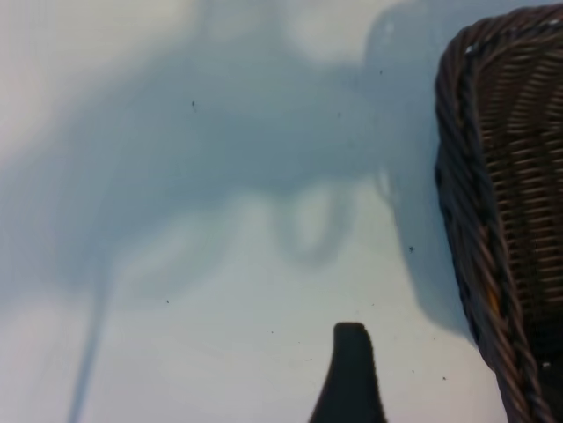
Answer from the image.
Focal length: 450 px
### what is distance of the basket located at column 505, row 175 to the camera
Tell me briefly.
Depth: 28.7 centimetres.

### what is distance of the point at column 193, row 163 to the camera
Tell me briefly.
Depth: 26.3 centimetres.

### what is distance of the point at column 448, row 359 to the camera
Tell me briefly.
Depth: 26.8 centimetres.

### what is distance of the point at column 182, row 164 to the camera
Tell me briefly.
Depth: 26.2 centimetres.

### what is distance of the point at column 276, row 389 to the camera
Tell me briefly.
Depth: 25.2 centimetres.

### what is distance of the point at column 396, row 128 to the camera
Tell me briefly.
Depth: 28.1 centimetres.

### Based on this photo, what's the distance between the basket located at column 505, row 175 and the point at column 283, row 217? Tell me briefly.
About 14.2 centimetres.

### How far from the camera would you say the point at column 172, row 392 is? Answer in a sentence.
The camera is 24.6 centimetres from the point at column 172, row 392.

